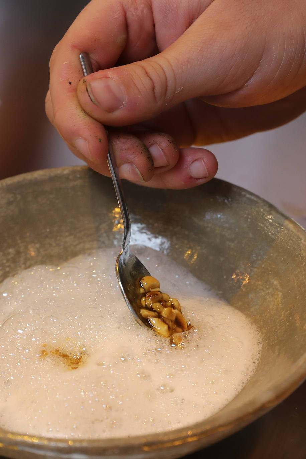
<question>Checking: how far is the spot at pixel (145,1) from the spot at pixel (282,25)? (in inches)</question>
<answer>Estimated: 2.7 inches.</answer>
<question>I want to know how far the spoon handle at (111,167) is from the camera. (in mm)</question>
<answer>I'd estimate 263 millimeters.</answer>
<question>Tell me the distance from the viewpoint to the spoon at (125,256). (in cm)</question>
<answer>Estimated at 27.3 centimeters.</answer>
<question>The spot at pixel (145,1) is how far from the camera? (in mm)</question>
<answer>It's about 289 millimeters away.</answer>
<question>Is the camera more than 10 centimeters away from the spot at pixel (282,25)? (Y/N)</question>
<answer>Y</answer>
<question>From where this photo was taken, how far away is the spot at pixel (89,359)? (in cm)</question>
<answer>The depth is 24.0 centimeters.</answer>
